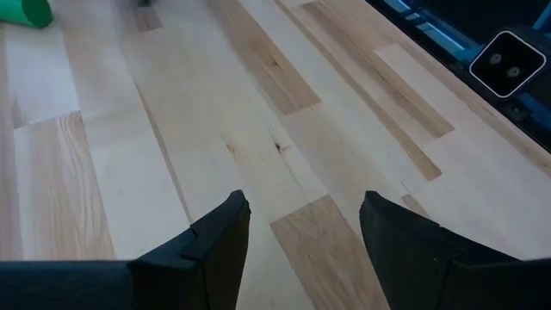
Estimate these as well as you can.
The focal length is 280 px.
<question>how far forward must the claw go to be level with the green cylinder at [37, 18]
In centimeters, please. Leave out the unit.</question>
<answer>18.3</answer>
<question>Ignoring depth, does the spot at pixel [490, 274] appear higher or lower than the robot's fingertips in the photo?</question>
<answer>lower</answer>
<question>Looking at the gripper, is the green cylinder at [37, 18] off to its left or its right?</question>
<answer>left</answer>
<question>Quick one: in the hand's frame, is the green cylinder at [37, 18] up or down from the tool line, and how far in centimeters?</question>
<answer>8.9 up</answer>
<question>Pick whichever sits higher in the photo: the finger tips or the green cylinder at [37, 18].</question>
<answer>the green cylinder at [37, 18]</answer>
